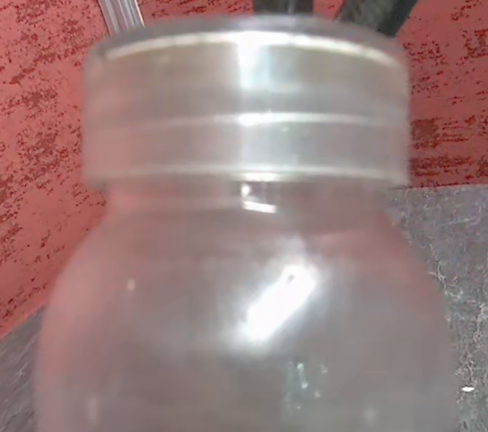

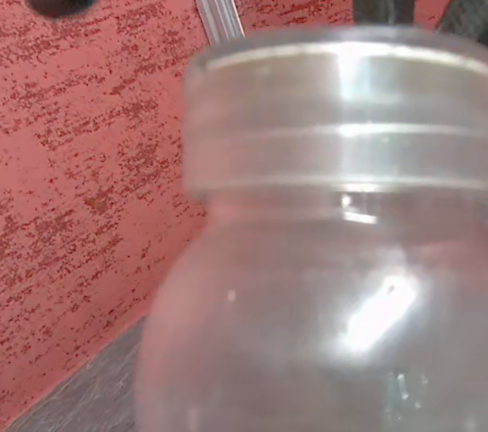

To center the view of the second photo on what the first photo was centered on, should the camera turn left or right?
Right.
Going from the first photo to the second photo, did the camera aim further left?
Yes.
